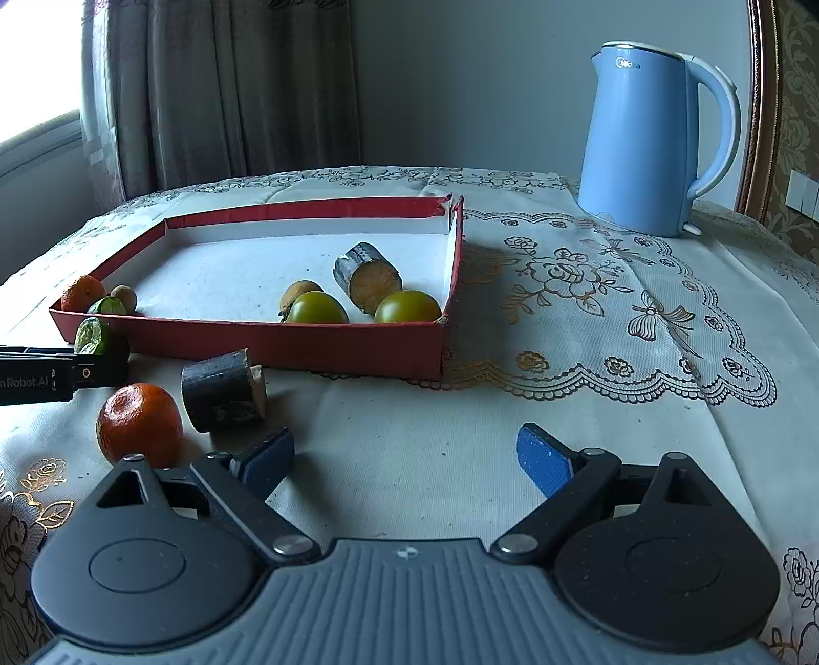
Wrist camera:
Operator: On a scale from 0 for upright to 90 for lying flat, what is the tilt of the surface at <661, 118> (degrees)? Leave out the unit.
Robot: 4
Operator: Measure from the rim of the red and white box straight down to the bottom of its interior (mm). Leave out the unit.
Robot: 33
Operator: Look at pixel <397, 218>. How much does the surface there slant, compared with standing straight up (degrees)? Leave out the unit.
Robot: 19
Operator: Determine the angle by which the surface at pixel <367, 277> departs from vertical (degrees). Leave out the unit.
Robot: 14
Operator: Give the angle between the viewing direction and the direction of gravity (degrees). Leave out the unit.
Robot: 54
